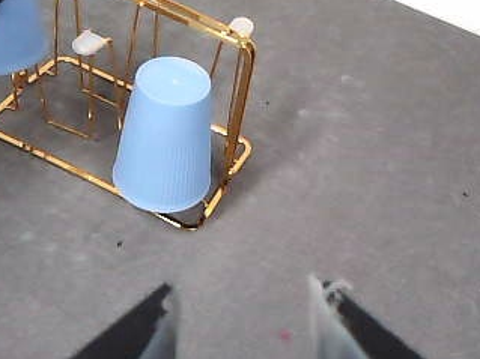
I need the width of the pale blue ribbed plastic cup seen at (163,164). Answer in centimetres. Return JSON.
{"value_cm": 6.6}

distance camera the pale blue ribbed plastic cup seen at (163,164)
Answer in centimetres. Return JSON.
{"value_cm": 51.2}

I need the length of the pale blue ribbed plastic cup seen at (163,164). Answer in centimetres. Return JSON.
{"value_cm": 12.4}

